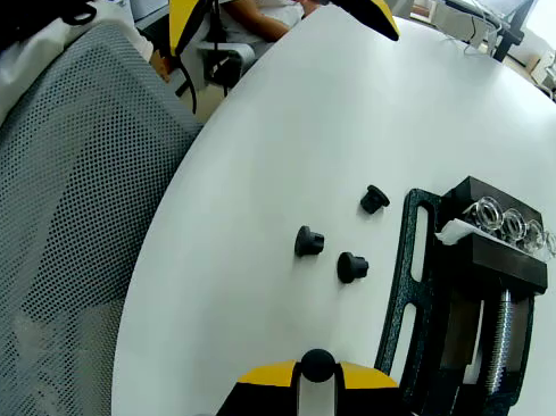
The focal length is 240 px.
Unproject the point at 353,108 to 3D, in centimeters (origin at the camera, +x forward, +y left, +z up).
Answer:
(20.7, -6.7, 9.7)

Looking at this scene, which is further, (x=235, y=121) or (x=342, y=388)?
(x=235, y=121)

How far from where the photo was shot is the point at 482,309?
0.306 ft

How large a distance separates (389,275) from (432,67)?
31.3cm

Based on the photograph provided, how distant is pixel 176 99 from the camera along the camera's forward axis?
20.1 centimetres

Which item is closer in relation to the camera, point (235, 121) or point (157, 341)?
point (157, 341)

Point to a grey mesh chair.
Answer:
(51,243)

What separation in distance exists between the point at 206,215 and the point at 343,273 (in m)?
0.104

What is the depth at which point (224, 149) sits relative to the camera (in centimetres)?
19.8

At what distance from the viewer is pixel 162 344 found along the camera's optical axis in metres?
0.131

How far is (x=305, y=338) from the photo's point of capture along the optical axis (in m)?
0.125

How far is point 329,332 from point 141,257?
14.7 cm

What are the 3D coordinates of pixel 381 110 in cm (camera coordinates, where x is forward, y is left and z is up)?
(20.4, -9.5, 9.8)

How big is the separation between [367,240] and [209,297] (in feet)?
0.360

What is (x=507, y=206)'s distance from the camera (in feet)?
0.334

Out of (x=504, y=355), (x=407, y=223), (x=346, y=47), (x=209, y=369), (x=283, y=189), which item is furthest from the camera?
(x=346, y=47)

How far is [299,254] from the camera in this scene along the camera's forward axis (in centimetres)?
14.5

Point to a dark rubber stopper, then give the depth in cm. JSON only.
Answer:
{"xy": [318, 365], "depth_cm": 10.2}

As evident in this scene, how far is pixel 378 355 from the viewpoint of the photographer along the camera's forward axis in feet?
0.373
